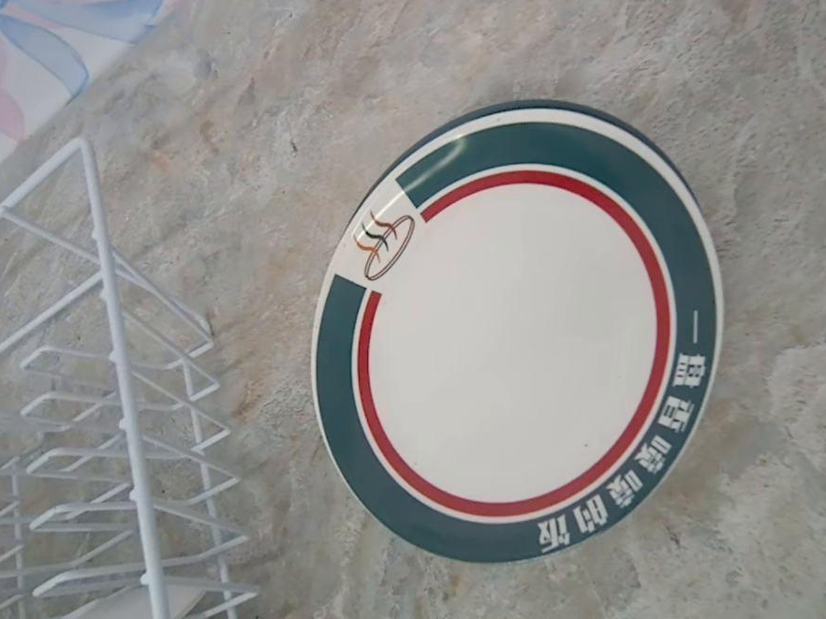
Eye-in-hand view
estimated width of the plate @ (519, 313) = 17.7 centimeters
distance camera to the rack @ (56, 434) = 41.2 centimeters
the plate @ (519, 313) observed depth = 27.3 centimeters
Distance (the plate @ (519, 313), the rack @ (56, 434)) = 32.4 centimeters
